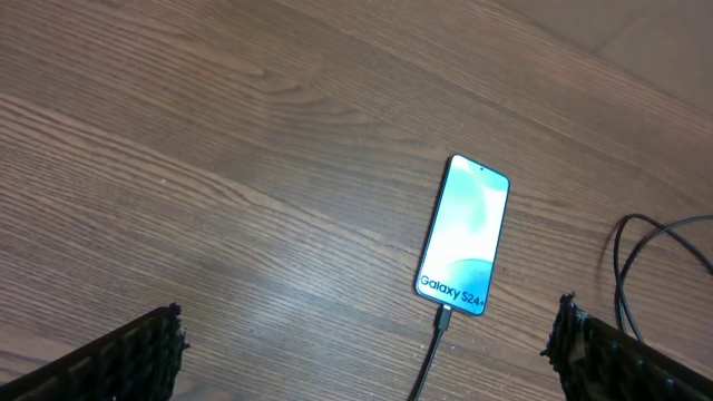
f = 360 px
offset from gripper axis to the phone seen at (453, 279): Right by 9 centimeters, down by 15 centimeters
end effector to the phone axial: 21 centimeters
